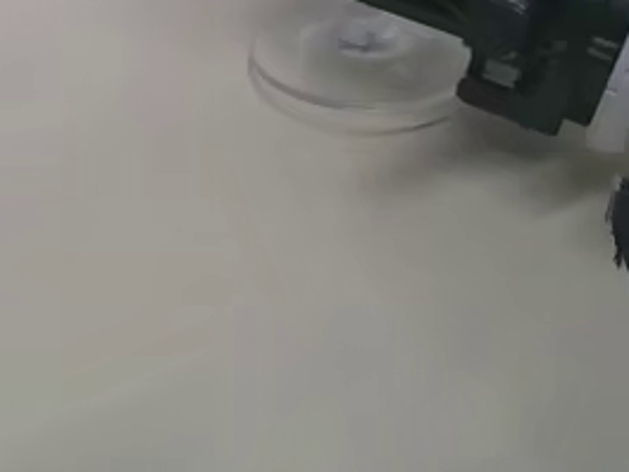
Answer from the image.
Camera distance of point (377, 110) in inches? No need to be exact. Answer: 11 inches.
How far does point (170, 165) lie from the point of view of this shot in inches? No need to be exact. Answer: 10 inches.
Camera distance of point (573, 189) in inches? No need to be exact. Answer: 10 inches.
